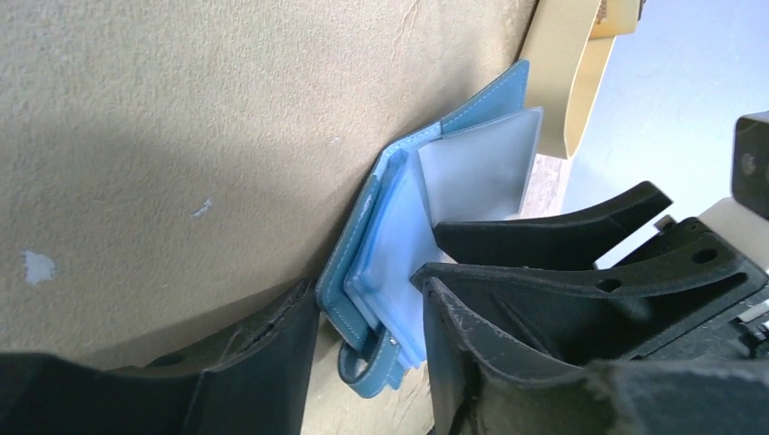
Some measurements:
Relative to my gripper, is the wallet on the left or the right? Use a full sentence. The side of the gripper that the wallet is on is the right.
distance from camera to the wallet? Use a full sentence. The wallet is at a depth of 20.2 cm.
